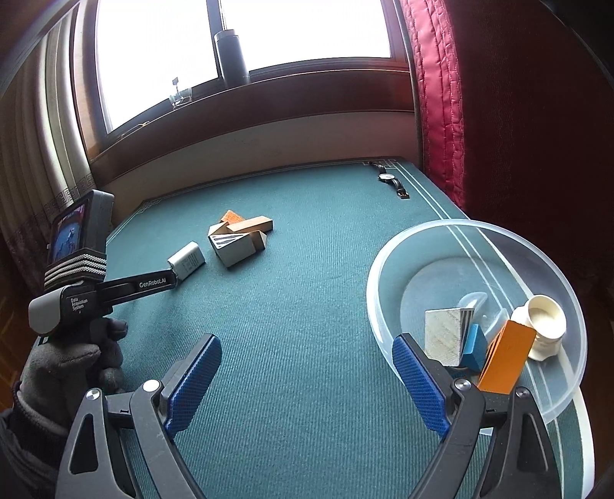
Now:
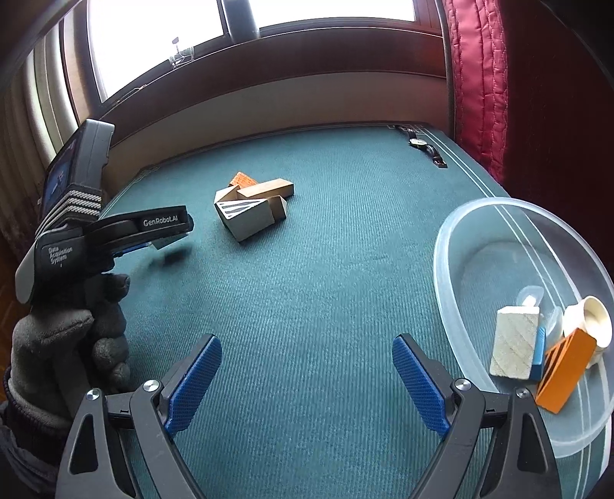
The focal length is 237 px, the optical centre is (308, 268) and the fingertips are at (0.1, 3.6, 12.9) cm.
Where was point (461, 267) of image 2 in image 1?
[403, 280]
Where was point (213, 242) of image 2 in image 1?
[206, 267]
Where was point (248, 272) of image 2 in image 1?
[233, 290]
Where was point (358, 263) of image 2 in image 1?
[317, 282]
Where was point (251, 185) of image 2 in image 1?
[238, 221]
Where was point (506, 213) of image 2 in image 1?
[459, 232]
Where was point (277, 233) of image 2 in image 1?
[257, 260]
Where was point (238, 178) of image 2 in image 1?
[227, 215]
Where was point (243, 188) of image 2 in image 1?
[231, 224]
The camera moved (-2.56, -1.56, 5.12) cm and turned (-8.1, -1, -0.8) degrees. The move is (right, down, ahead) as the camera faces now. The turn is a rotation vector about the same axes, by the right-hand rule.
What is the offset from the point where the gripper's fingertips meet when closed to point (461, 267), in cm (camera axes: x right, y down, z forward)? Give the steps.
In image 1: (403, 280)
Lens distortion: too large to triangulate
Estimated depth ≈ 15.9 cm
Right of the camera ≈ 12.1 cm
Down from the camera ≈ -0.1 cm
From the fingertips = (right, down, depth) − fingertips = (12.1, -0.1, 15.9) − (0.1, 3.6, 12.9) = (12.0, -3.7, 3.0) cm
Between the fingers? no
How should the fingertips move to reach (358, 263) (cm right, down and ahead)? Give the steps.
In image 1: (317, 282)
Lens distortion: small
With the camera's turn undone = (317, 282) rotated by (8.1, 1, 0.8) degrees = (321, 249)
Shift in x = 321 − 358 = -37 px
Pixels from centre = 321 − 308 = 13 px
Depth = (focal length × move right − pixels from centre × move ahead) ÷ shift = (237 × (-2.56) − 13 × 5.12) ÷ (-37) = (-606.72 − 66.56) ÷ (-37) = -673.28 ÷ (-37) = 18.2 cm
Right of the camera = (x − centre x) × depth ÷ focal length = (358 − 308) × 18.2 ÷ 237 = 3.8 cm
Down from the camera = (y − centre y) × depth ÷ focal length = (263 − 268) × 18.2 ÷ 237 = -0.4 cm
From the fingertips = (right, down, depth) − fingertips = (3.8, -0.4, 18.2) − (0.1, 3.6, 12.9) = (3.7, -4.0, 5.3) cm
Between the fingers? no
